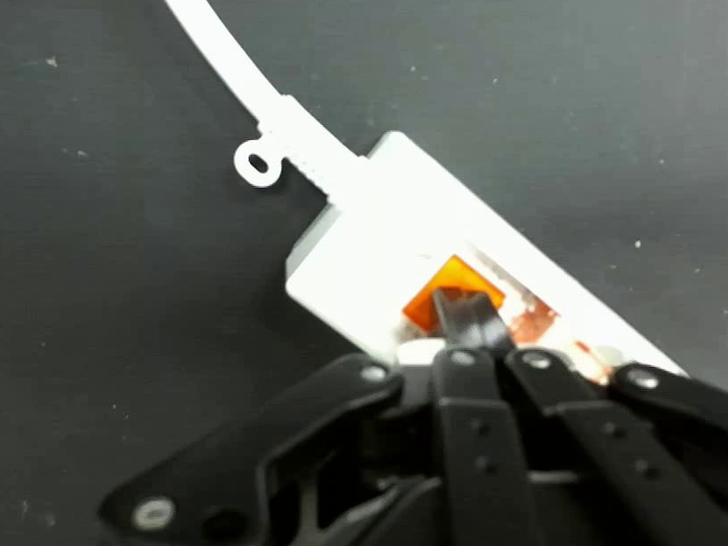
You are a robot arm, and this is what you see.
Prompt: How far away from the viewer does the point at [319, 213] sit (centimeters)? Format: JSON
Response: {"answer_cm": 20}

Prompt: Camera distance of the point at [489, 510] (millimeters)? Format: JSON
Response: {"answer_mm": 79}

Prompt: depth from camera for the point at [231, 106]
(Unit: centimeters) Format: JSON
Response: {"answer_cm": 19}

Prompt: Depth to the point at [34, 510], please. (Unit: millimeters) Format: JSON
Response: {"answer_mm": 227}

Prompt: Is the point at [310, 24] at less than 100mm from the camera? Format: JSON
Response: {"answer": false}

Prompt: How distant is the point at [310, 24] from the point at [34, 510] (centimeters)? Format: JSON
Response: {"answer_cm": 19}

